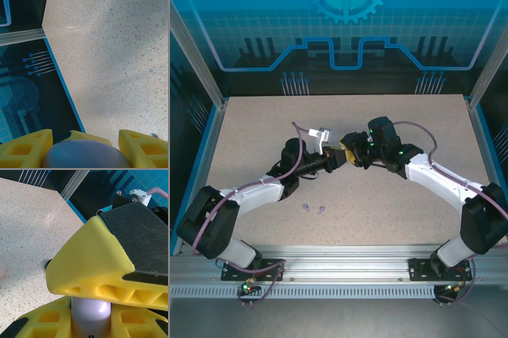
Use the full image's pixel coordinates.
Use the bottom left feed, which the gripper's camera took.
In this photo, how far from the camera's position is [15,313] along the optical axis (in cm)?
24.9

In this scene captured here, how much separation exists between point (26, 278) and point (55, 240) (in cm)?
18.4

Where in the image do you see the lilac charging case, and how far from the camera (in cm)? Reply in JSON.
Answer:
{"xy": [91, 317], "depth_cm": 6.2}

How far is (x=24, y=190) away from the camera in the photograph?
523 mm

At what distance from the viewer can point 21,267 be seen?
315 mm

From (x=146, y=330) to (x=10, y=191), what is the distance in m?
0.546

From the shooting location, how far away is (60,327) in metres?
0.058

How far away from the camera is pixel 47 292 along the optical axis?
0.318 m

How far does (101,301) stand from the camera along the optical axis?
0.063 metres

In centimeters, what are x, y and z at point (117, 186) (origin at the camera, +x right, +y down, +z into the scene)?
(15.8, -31.9, 63.5)

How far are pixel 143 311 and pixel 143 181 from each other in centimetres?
65.8

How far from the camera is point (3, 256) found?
30.2 centimetres

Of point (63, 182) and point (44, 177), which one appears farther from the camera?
point (63, 182)

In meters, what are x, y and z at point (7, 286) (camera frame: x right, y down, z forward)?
(-0.149, 0.064, 0.268)

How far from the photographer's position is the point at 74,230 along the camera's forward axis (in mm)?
580

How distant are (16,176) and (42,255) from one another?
0.346 meters

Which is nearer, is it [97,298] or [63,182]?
[97,298]

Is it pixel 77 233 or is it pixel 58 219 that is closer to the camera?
pixel 77 233
